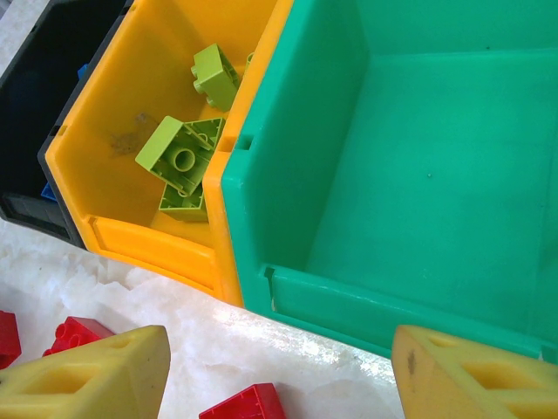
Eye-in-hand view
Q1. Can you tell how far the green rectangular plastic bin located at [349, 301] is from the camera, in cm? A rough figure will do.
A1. 13

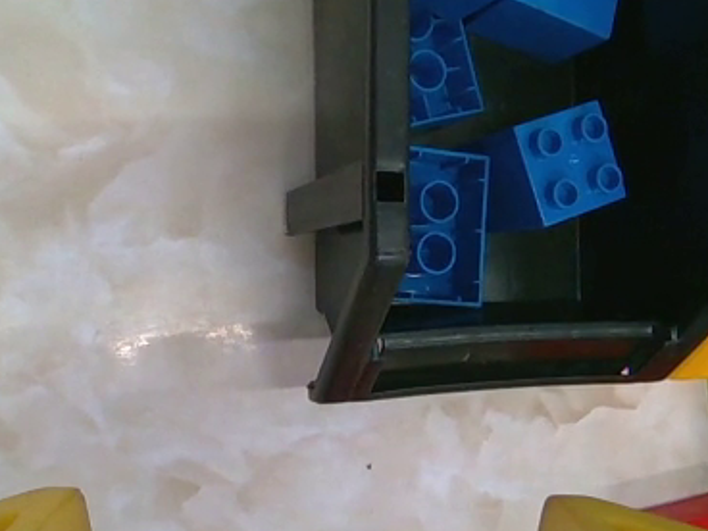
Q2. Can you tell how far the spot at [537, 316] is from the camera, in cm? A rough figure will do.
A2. 27

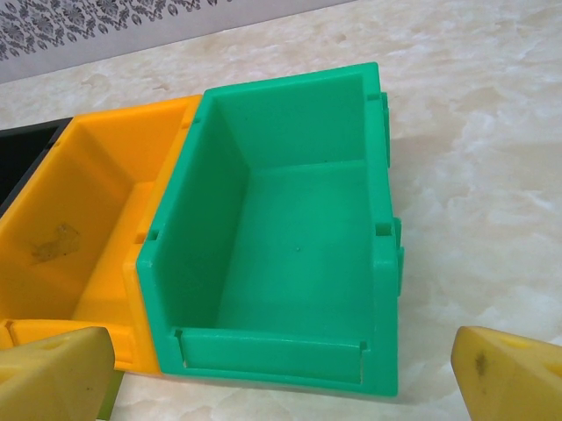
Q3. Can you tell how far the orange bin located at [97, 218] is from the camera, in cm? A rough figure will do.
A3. 29

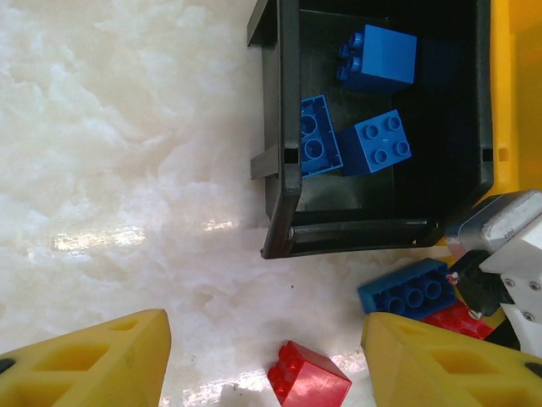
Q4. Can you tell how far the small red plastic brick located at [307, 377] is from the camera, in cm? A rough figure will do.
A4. 21

